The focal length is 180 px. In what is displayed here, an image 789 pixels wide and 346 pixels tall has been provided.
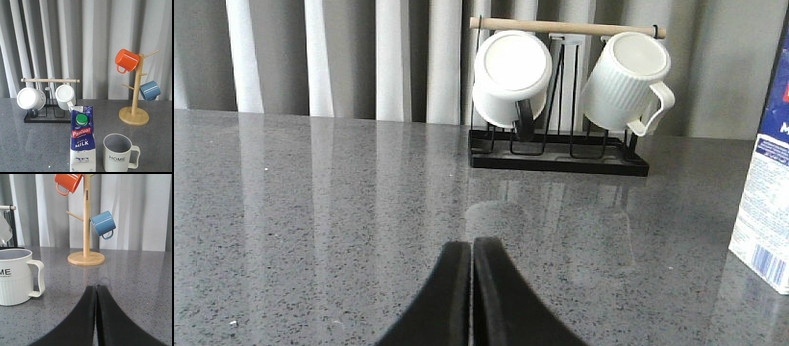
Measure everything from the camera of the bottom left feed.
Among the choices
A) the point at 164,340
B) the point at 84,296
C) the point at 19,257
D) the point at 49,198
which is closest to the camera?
the point at 84,296

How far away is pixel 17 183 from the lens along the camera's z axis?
0.724m

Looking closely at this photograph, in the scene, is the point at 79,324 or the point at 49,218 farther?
the point at 49,218

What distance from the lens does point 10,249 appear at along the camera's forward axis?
403mm

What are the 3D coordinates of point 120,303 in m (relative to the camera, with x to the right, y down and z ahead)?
(0.071, 0.091, 0.365)

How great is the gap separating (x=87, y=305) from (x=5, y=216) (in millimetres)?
662

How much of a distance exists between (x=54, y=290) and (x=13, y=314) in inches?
4.26

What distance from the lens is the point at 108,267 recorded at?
0.562 meters

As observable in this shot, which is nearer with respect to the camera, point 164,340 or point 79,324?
point 79,324

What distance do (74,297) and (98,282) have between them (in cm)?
9.6

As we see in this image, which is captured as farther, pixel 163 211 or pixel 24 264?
pixel 163 211

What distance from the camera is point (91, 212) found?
0.745 m

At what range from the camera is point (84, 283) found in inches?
18.07

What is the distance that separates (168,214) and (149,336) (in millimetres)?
729

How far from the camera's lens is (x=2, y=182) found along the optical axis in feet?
2.486

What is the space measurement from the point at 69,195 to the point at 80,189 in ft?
0.195

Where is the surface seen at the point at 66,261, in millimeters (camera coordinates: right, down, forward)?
(-65, 7, 607)

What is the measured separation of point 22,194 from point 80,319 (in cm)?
78.4

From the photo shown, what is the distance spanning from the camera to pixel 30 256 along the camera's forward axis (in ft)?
1.196

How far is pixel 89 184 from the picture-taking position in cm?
54.6

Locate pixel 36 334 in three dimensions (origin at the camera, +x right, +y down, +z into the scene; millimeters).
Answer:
(-77, 117, 288)

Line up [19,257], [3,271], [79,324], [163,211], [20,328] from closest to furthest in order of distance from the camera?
[79,324] → [20,328] → [3,271] → [19,257] → [163,211]

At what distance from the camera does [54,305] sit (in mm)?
362
